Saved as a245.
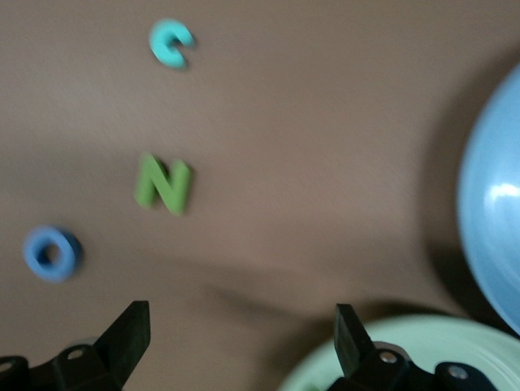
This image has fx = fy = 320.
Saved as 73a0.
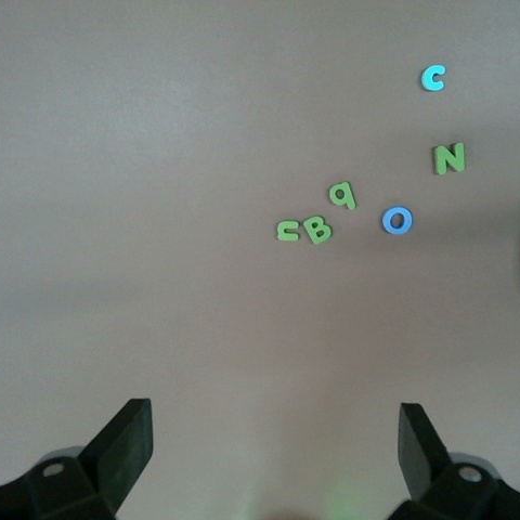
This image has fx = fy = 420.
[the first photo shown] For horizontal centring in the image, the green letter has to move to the right.
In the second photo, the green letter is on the right.
